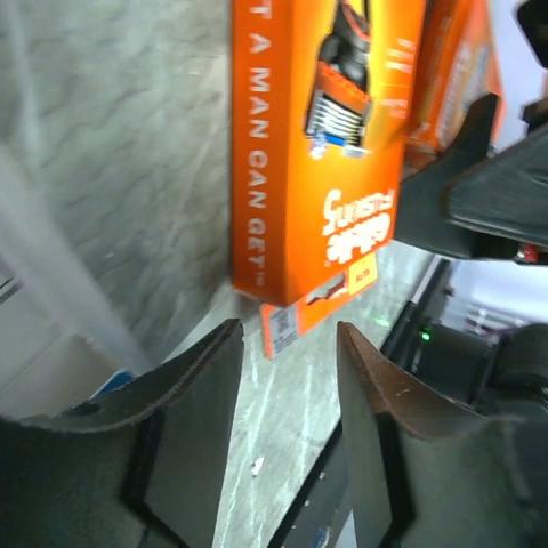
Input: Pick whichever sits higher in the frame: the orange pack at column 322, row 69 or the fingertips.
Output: the orange pack at column 322, row 69
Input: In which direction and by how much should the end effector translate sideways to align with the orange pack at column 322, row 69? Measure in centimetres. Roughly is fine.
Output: right: 1 centimetre
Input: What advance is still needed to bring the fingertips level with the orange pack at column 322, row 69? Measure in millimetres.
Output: approx. 58 millimetres
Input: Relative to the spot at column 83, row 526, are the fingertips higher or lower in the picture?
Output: higher
